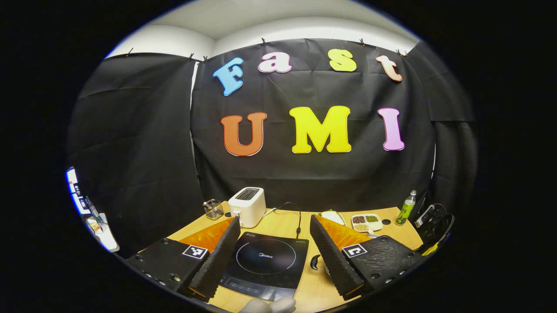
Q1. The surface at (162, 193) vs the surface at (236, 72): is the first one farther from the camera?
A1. no

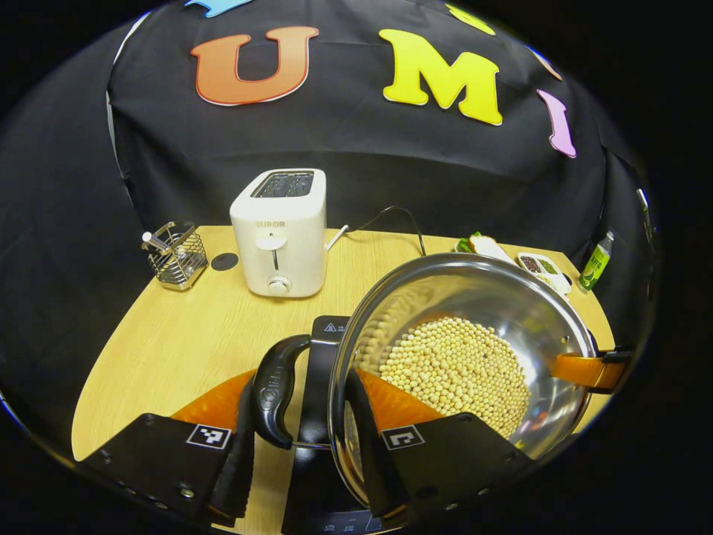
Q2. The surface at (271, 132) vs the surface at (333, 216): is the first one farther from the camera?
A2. no

